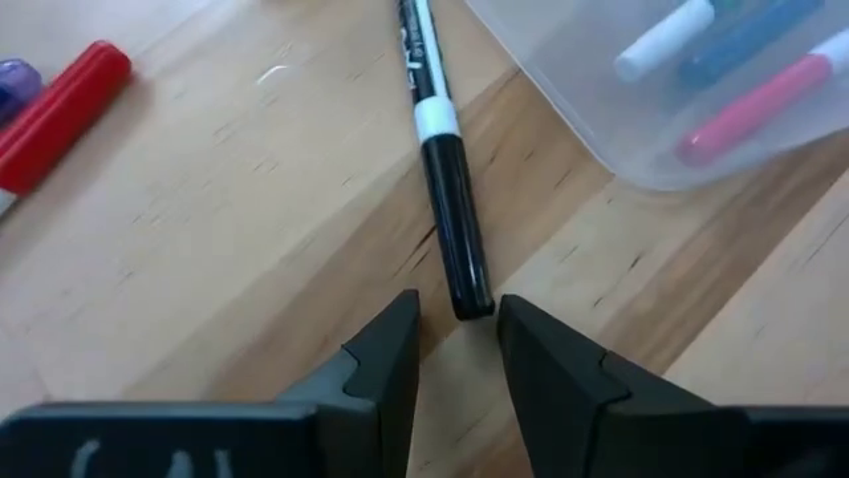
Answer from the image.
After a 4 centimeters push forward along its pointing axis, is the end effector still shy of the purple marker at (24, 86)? no
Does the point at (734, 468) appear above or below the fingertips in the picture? below
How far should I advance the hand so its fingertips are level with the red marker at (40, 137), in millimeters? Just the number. 12
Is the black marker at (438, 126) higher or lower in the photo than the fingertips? higher
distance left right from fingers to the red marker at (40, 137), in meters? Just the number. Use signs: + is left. 0.107
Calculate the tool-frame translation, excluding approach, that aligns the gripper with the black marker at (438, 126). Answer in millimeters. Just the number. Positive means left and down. (8, -46)
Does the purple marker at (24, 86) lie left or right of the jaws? left
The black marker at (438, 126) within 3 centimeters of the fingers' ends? no
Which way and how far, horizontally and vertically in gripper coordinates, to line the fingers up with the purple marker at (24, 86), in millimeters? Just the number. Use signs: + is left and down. (113, -56)
